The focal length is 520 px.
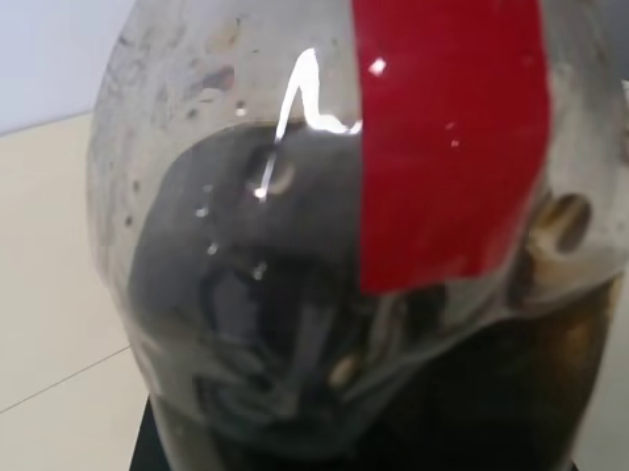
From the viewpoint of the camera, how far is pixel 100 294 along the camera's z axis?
10.90 inches

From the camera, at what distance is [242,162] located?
0.150 metres

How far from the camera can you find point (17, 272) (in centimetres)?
29.7

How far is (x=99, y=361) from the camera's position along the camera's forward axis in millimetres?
232

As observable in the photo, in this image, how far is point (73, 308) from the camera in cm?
26.6

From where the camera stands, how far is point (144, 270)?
0.457 ft

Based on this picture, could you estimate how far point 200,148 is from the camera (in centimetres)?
16.0

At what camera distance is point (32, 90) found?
0.526 m

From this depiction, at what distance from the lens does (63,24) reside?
0.520 metres
